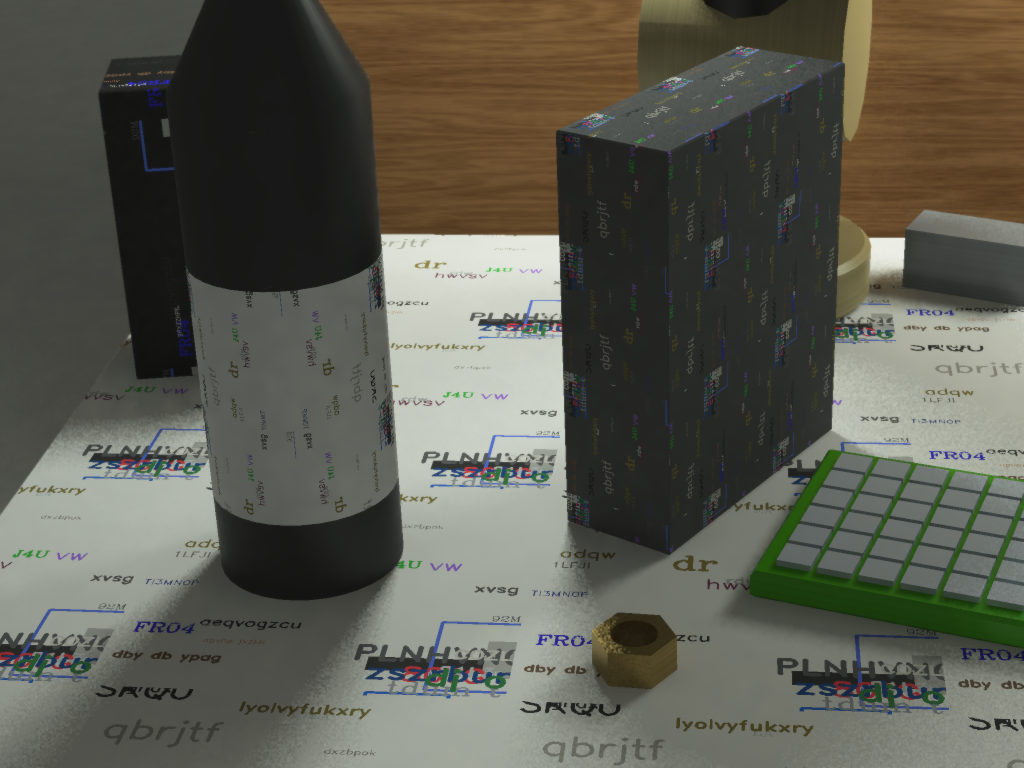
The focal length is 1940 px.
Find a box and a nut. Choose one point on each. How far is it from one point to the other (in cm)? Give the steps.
Box: pixel (698, 290), depth ≈ 88.3 cm
Nut: pixel (634, 650), depth ≈ 81.9 cm
Difference across the image ≈ 15.9 cm
Depth difference = 88.3 - 81.9 = 6.4 cm
Total distance = sqrt(difference across the image^2 + depth difference^2) = sqrt(15.9^2 + 6.4^2) = 17.1 cm
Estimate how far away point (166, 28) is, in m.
4.74
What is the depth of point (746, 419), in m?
0.95
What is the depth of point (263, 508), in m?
0.88
